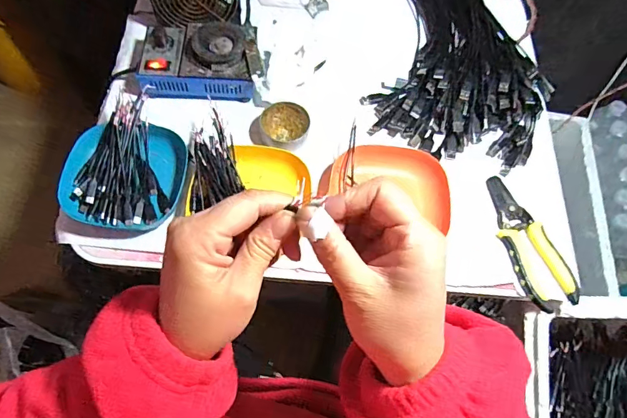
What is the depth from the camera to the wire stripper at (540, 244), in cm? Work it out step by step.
Edges: (498, 176), (571, 304)
Actual size across the view ≈ 17.3 cm
Apparent size = √((571 - 498)² + (304 - 176)²) = 147 px
Focal length ≈ 410 px
Distance from the camera = focal length × actual size / apparent size = 410 × 17.3 / 147 = 48.3 cm
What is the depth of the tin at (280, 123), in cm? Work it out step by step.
Edges: (257, 122), (310, 122)
Actual size across the view ≈ 6.8 cm
Apparent size = 310 - 257 = 53 px
Distance from the camera = focal length × actual size / apparent size = 410 × 6.8 / 53 = 52.6 cm
